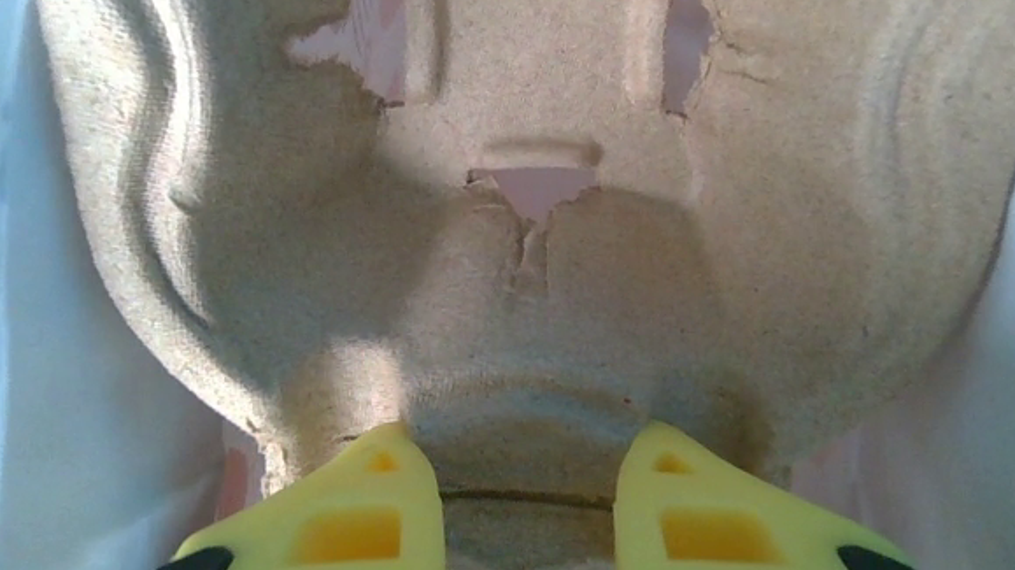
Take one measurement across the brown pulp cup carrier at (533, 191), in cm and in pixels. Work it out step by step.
True span: about 10.7 cm
Opposite edges: (76, 191), (1008, 191)
Span in the image = 1008 - 76 = 932 px
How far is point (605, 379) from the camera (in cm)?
8.9
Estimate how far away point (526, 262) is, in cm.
9.7
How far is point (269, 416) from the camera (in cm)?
8.7
